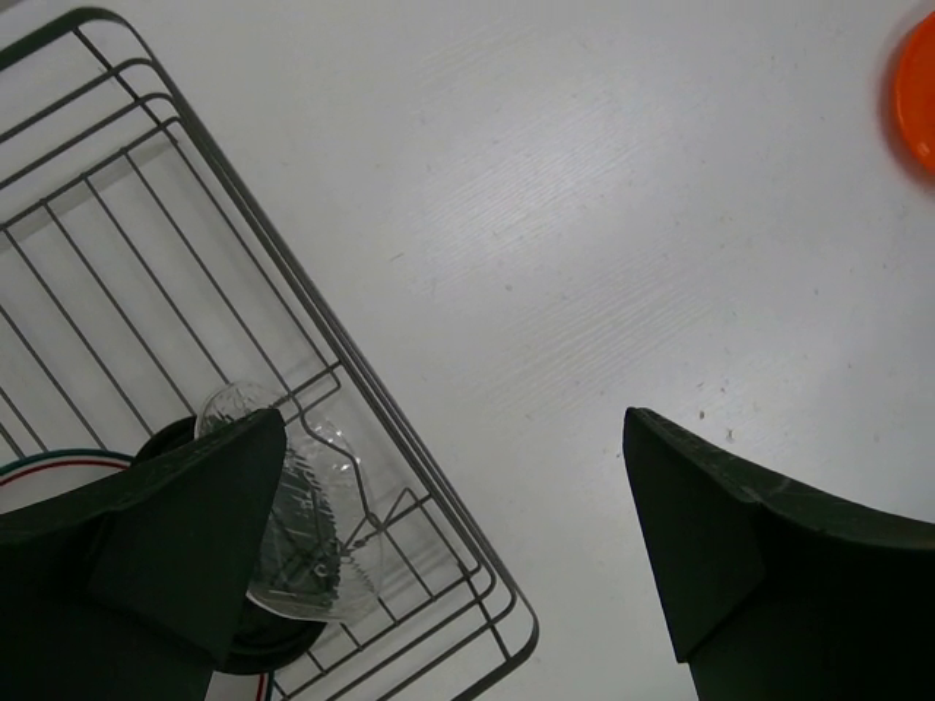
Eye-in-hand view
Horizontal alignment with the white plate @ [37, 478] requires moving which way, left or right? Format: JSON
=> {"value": "left"}
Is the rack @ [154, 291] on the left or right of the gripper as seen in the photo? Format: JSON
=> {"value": "left"}
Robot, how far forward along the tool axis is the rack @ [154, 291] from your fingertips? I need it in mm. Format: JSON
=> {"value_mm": 198}
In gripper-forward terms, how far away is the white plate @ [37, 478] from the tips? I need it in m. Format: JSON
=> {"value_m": 0.056}
